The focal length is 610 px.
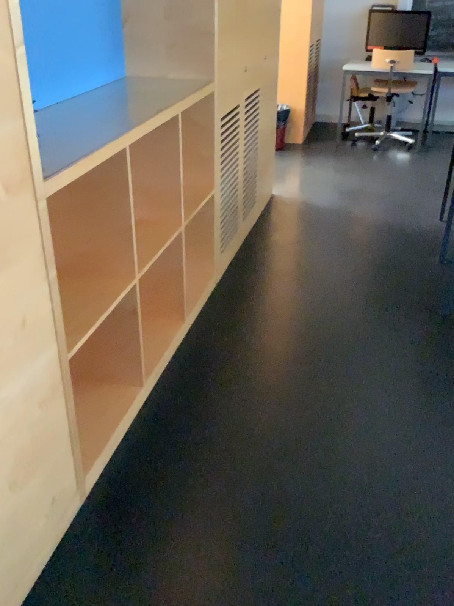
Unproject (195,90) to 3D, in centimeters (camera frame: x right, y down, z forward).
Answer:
(-15, -102, 289)

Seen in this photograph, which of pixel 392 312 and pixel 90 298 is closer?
pixel 90 298

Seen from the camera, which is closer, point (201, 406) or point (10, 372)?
point (10, 372)

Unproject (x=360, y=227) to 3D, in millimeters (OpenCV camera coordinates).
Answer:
(909, -518, 4142)

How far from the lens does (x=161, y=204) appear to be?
8.87ft

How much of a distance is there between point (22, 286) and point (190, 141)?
5.69 feet

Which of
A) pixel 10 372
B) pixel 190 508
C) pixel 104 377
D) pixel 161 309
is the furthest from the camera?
pixel 161 309

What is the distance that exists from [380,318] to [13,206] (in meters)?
2.13

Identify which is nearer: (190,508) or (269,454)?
(190,508)

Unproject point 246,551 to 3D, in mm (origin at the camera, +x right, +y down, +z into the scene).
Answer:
(59, 741, 1825)

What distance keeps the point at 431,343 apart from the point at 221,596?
164cm

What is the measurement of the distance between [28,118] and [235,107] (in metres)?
2.19

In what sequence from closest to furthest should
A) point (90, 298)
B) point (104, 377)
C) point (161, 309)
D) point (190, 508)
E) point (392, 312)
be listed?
point (190, 508) → point (90, 298) → point (104, 377) → point (161, 309) → point (392, 312)

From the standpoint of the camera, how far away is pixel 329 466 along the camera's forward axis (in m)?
2.15

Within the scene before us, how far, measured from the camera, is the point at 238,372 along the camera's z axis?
104 inches

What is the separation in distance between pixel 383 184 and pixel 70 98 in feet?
10.4

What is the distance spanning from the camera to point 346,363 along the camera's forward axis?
2.72 m

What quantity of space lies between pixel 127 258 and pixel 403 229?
2.37m

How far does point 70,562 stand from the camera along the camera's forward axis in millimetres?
1779

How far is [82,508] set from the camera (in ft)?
6.39

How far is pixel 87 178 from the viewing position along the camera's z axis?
2.05 m

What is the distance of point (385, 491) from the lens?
6.69ft

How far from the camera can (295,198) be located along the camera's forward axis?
4.65 meters
